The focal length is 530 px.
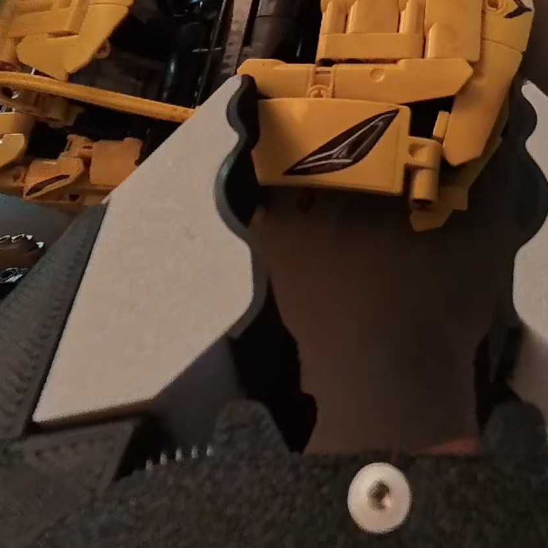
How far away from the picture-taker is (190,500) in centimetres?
5.9

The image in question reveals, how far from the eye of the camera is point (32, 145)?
198 millimetres

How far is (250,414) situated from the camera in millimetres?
68

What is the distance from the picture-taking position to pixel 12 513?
0.07m

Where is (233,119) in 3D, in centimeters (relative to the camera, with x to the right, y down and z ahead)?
(-0.9, -3.3, 11.3)

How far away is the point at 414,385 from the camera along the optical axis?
6.28 inches

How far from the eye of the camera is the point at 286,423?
7.02 inches

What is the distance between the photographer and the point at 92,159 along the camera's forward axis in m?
0.18

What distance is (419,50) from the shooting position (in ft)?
0.43

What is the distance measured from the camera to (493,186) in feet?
0.50

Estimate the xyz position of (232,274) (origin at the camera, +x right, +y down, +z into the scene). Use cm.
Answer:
(-0.5, -0.1, 8.3)

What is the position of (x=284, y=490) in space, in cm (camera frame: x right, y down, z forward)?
(0.2, 1.9, 5.8)
